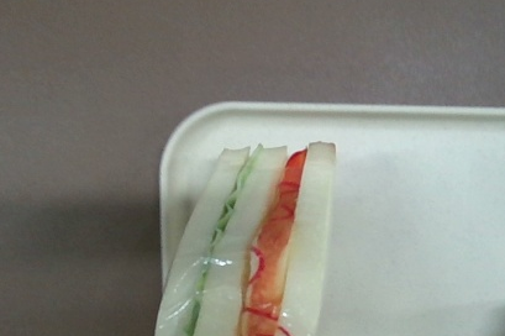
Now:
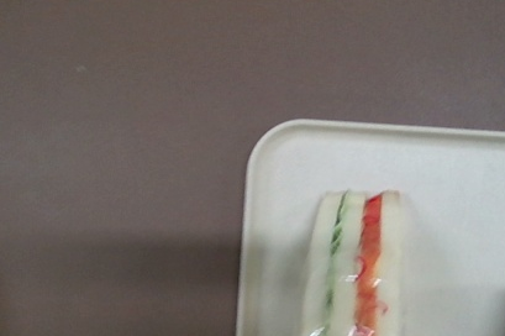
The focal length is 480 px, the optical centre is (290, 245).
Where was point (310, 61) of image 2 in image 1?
[238, 20]
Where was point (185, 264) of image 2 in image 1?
[93, 302]
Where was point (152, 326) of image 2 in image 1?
out of view
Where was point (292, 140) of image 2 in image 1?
[220, 130]
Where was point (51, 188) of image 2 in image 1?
out of view
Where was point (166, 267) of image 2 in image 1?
[66, 307]
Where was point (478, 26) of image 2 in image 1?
out of view
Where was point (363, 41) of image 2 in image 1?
out of view
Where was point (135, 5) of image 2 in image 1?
out of view
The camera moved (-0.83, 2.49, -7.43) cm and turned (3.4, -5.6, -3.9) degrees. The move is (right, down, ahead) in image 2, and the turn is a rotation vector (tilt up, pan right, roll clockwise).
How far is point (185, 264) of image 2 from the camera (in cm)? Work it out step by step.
Same point in image 1: (93, 302)
Lens distortion: small
Corrected for the turn = (93, 302) rotated by (-3.4, 5.6, 3.9) degrees = (140, 317)
Shift in y = 317 − 264 = 53 px
Pixels from centre = 317 − 245 = 72 px
Depth = (focal length × move down − pixels from centre × move ahead) / shift = (480 × 2.49 − 72 × (-7.43)) / 53 = (1195.2 − (-534.96)) / 53 = 1730.16 / 53 = 32.6 cm
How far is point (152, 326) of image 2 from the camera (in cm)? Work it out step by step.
Same point in image 1: out of view, so can't triangulate
Estimated depth ≈ 33.7 cm
